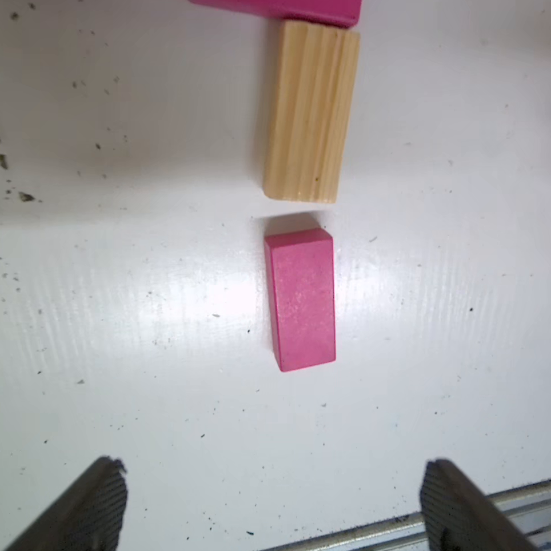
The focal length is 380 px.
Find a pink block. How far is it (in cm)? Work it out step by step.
Position in the image: (302, 251)
Opposite edges: (298, 232), (307, 366)
Size in the image = √((307 - 298)² + (366 - 232)²) = 134 px
Physical size ≈ 6.1 cm
Depth = focal length · physical size / size in the image = 380 · 6.1 / 134 = 17.3 cm
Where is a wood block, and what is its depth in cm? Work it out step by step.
Position in the image: (318, 58)
Opposite edges: (273, 108), (348, 117)
Size in the image = √((348 - 273)² + (117 - 108)²) = 76 px
Physical size ≈ 2.9 cm
Depth = focal length · physical size / size in the image = 380 · 2.9 / 76 = 14.5 cm
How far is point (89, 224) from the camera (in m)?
0.15
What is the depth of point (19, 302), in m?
0.16
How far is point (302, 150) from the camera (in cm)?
14.9
